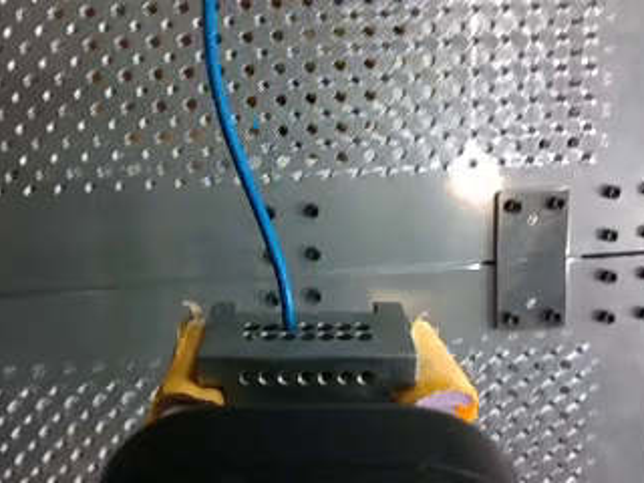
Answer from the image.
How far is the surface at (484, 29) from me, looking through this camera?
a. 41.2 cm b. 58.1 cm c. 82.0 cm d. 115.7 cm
a

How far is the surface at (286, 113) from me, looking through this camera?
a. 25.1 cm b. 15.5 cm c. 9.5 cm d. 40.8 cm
d

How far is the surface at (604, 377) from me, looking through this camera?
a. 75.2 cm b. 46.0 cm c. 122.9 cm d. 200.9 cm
b

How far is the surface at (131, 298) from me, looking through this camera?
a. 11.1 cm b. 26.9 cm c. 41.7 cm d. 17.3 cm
c

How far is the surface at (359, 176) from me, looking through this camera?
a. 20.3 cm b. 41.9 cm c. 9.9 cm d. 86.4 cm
b

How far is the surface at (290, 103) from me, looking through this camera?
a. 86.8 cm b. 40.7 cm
b

